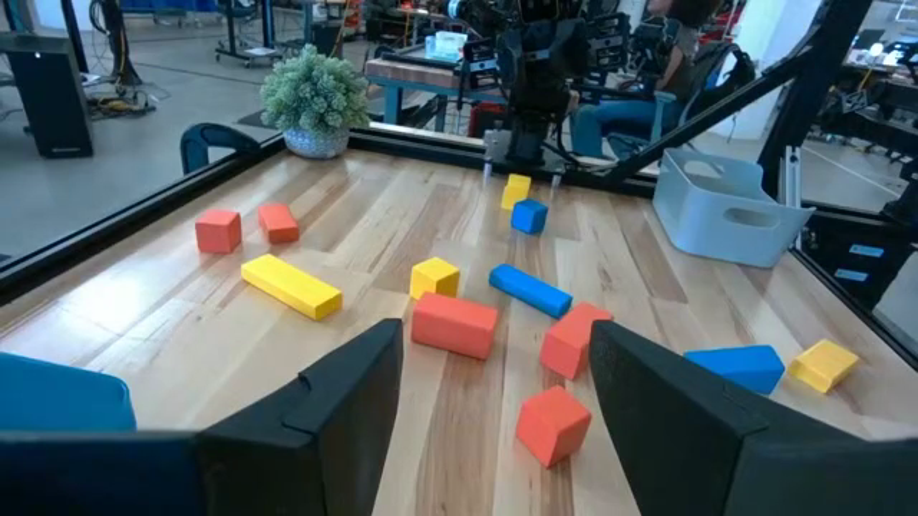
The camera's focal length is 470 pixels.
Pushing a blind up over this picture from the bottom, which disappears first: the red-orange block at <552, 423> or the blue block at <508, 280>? the red-orange block
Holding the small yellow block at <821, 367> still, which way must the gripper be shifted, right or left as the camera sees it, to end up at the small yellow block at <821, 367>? right
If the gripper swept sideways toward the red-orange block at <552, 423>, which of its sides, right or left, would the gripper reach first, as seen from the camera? left
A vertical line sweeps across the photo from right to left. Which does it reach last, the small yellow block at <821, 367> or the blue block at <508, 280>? the blue block
